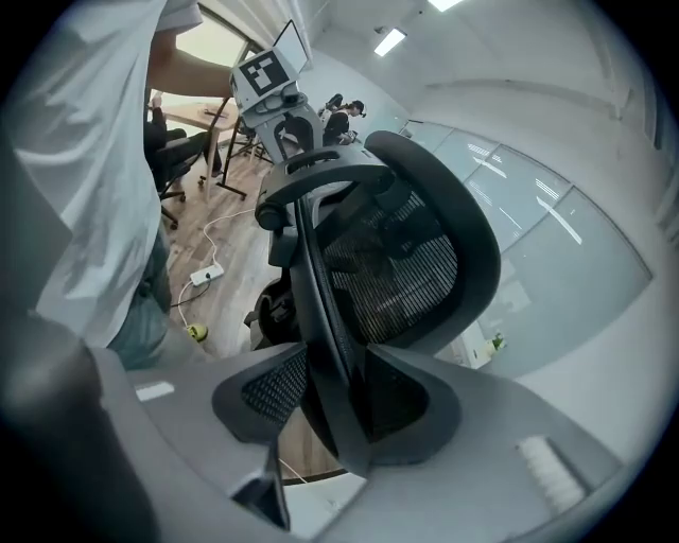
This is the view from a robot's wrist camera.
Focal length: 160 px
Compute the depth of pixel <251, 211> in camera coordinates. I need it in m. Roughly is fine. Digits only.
1.48

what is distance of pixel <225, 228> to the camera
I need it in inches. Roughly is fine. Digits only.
47

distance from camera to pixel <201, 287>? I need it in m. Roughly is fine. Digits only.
0.85

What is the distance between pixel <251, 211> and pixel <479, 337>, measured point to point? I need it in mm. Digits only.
2356

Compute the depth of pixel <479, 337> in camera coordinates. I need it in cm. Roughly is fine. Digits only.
97

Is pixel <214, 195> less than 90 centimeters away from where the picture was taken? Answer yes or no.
no

